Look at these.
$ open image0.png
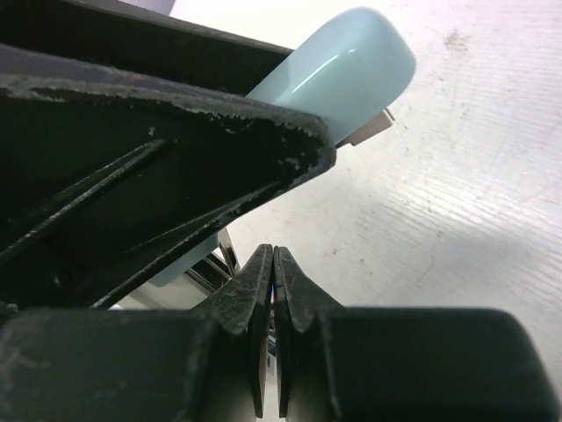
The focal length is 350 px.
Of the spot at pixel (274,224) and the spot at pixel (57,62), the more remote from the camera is the spot at pixel (274,224).
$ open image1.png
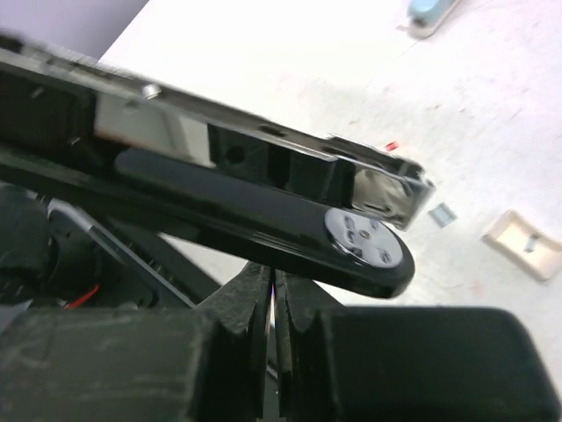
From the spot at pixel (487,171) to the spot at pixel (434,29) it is 17.3 cm.
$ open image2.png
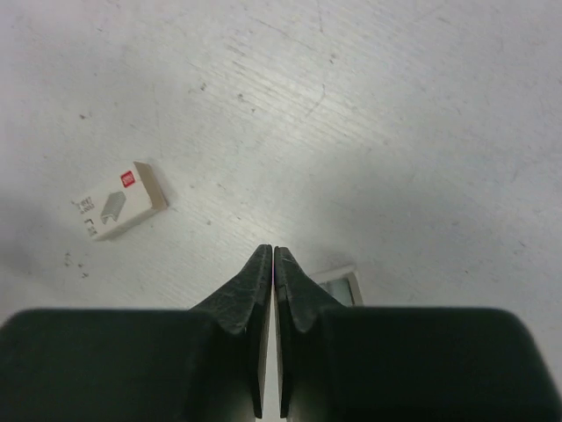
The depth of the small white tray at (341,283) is 20.9 cm.
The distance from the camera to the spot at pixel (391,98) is 19.0 cm.
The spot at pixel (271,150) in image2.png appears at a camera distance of 20.5 cm.
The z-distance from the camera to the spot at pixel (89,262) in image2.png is 23.9 cm.
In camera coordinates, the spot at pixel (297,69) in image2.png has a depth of 19.6 cm.
